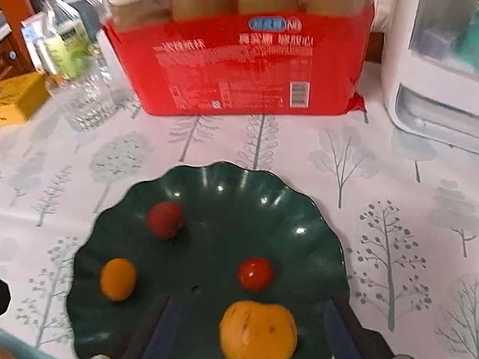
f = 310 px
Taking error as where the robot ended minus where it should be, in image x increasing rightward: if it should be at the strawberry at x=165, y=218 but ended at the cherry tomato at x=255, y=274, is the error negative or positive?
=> positive
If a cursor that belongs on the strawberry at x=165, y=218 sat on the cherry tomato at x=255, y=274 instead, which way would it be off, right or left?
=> right
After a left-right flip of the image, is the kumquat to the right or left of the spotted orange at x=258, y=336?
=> right
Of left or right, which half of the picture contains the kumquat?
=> left
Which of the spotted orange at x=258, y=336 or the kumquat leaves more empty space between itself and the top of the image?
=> the spotted orange
